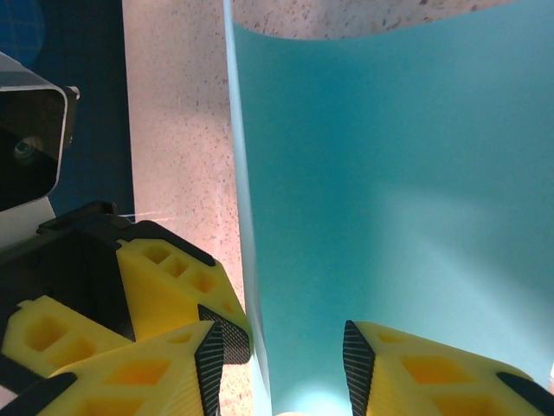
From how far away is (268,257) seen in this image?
7.66 inches

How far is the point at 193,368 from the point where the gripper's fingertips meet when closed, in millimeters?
33

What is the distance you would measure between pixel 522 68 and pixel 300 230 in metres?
0.114

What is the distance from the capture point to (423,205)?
0.116 m

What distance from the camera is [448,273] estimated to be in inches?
4.38

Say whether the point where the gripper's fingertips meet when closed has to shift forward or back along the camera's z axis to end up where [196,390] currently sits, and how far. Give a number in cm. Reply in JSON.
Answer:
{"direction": "back", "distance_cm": 2.5}

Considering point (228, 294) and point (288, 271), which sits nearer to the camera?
point (228, 294)

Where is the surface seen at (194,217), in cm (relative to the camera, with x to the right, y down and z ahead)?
(-8.5, 0.6, 34.5)

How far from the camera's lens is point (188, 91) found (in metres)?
0.322

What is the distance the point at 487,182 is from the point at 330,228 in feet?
0.245

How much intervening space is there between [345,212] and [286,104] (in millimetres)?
66

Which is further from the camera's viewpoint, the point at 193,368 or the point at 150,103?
the point at 150,103

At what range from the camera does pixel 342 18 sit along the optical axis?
0.458 ft

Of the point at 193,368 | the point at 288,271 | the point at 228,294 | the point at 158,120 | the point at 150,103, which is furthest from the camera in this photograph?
the point at 150,103

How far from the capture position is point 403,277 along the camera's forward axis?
0.127 m

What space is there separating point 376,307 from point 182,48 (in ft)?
0.987

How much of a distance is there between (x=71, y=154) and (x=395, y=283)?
27.77 inches

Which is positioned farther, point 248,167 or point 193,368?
point 248,167

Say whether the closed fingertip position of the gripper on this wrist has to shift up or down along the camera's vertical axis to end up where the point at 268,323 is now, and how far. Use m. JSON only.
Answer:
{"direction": "down", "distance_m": 0.030}

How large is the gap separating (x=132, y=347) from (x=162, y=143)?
395mm

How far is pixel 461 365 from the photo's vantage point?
6.4 centimetres

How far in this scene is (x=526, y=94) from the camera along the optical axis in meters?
0.087

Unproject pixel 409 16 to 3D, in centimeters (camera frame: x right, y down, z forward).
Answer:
(4.4, -6.6, 11.3)

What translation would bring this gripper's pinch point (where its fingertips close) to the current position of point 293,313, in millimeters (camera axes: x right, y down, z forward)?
(7, 21, 91)

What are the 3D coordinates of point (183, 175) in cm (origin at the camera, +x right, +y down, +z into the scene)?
(-10.0, -3.8, 36.1)

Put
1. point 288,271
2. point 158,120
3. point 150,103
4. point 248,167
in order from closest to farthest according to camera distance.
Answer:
point 288,271, point 248,167, point 158,120, point 150,103

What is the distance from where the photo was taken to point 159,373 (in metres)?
0.069
